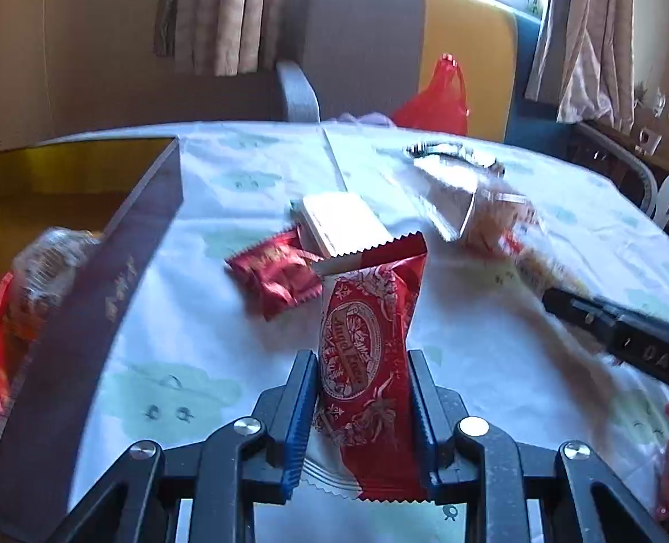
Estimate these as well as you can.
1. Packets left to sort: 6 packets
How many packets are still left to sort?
There are 6 packets left to sort.
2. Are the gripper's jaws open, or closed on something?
Closed on a packet
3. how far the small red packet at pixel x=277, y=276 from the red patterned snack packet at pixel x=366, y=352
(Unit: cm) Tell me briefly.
About 9.4 centimeters, straight-line.
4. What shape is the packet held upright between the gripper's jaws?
It is roughly rectangular, with zigzag edges at its ends.
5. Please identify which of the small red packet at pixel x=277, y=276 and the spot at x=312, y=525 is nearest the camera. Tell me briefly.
Looks like the spot at x=312, y=525.
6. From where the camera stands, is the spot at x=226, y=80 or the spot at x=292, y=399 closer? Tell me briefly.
That's the spot at x=292, y=399.
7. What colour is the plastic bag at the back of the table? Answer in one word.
Red
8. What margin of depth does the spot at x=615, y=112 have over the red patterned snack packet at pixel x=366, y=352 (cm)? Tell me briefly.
Looks like 98.1 centimeters.
